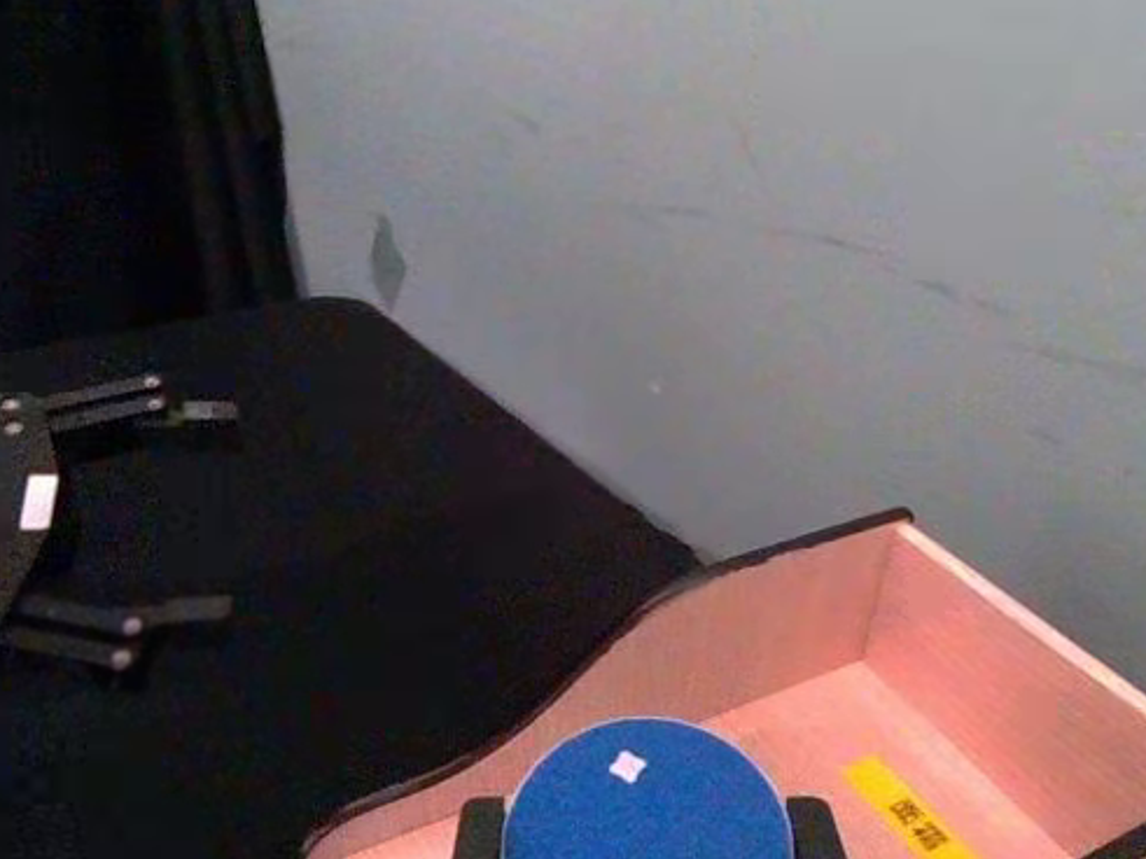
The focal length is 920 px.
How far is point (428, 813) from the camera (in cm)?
24.1
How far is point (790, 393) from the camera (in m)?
0.40
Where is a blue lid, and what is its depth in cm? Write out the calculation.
Location: (645, 850)
Opposite edges: (502, 856), (792, 856)
Span in pixels = 792 - 502 = 290 px
True span ≈ 4.6 cm
Distance from the camera = focal length · true span / span in pixels = 920 · 4.6 / 290 = 14.6 cm
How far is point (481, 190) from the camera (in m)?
0.56
